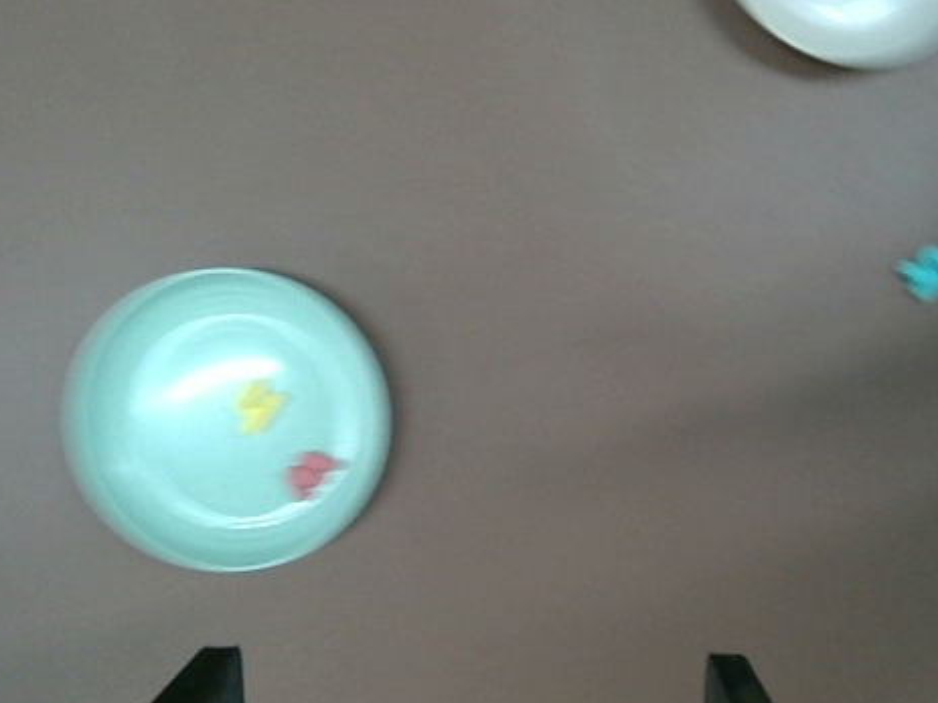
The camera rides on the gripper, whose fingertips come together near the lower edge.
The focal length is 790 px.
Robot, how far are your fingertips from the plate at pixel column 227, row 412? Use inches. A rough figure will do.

16 inches

